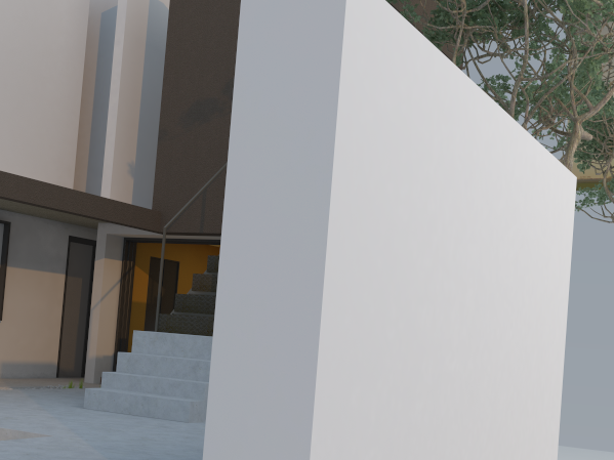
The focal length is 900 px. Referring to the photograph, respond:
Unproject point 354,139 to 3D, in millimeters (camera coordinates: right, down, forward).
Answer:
(190, -358, 3656)

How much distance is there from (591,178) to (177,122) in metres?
12.7

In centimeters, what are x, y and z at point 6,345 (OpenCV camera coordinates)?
(-395, 153, 1196)

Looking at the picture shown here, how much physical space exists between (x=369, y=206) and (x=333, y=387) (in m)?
0.78

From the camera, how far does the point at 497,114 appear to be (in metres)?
5.33

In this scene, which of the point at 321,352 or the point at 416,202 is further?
the point at 416,202

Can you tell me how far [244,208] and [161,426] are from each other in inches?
155

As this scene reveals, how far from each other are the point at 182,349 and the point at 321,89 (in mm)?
5258

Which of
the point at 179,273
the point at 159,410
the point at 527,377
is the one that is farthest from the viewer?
the point at 179,273

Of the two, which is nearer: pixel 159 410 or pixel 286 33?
pixel 286 33

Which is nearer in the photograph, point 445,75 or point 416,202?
point 416,202

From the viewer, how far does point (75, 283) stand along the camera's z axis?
43.2 ft

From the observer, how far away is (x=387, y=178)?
3955mm

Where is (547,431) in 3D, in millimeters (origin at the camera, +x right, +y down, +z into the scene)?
(1818, 1520, 6674)

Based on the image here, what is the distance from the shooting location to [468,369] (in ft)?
16.4

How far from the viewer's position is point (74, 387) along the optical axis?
11130 mm

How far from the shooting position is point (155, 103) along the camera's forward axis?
43.8 feet

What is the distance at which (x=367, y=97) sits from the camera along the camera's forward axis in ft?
12.3

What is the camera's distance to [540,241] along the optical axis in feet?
20.7

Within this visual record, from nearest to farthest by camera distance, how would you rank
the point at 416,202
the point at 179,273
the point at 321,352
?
the point at 321,352 → the point at 416,202 → the point at 179,273

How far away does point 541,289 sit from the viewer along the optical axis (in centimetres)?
637

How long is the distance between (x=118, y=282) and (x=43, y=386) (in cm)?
208

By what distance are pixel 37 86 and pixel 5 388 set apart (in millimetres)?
4244
